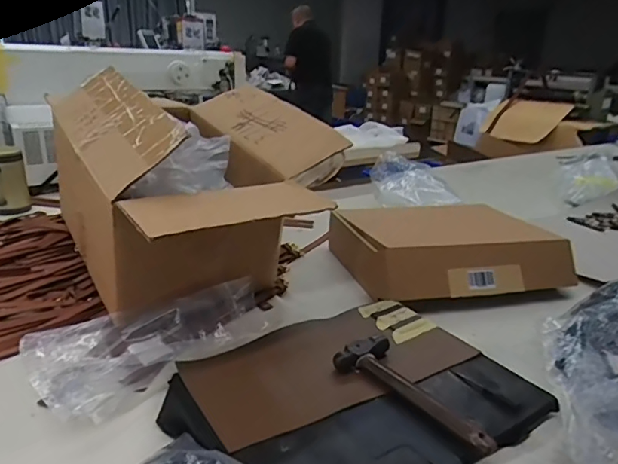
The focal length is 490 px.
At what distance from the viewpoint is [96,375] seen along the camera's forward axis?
0.53 metres

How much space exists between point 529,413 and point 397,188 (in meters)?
0.88

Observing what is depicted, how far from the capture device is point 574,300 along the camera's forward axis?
0.89 meters

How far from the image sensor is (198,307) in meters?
0.67

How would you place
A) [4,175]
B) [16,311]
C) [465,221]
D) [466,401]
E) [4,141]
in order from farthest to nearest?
[4,141] → [4,175] → [465,221] → [16,311] → [466,401]

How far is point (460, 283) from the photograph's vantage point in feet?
2.62

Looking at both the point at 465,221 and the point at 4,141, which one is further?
the point at 4,141

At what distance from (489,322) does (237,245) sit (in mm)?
399

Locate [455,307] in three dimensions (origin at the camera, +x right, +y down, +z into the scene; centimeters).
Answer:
(23.0, 11.9, 76.6)

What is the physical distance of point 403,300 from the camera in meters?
0.79

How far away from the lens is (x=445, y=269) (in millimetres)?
813

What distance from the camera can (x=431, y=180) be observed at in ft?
4.36

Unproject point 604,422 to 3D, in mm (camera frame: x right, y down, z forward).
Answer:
(307, 198, 509)

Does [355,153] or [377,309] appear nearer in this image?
[377,309]

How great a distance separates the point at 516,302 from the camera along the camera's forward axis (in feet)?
2.70

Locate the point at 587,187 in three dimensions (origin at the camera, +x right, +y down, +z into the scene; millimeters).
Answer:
(871, -138, 1528)

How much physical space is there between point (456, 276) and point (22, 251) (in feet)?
2.49

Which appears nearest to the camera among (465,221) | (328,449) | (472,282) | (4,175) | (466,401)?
(328,449)

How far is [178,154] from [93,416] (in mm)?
323

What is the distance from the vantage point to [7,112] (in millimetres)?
1407

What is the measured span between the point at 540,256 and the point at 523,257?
0.099ft

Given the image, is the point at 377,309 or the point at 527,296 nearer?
the point at 377,309

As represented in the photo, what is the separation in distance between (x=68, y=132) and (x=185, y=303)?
12.87 inches
